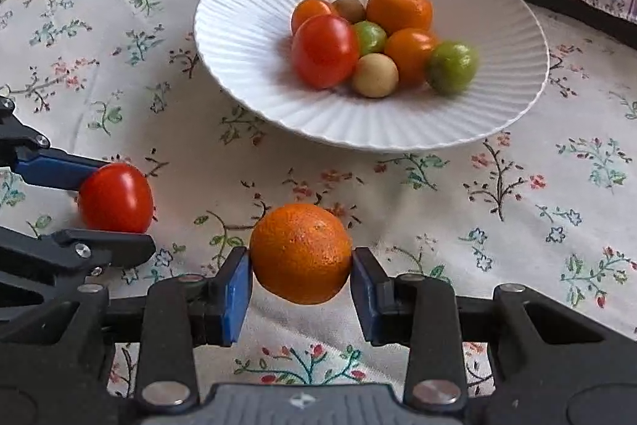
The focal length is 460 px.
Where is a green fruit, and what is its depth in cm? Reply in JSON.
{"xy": [452, 62], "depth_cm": 23.6}
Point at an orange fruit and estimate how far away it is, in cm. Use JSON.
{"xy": [298, 243], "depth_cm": 13.4}
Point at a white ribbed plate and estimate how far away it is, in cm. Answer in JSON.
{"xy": [243, 12], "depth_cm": 27.7}
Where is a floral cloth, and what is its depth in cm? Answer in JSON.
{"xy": [631, 199], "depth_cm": 22.1}
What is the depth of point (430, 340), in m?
0.072
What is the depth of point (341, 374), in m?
0.169
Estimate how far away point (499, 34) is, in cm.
26.5
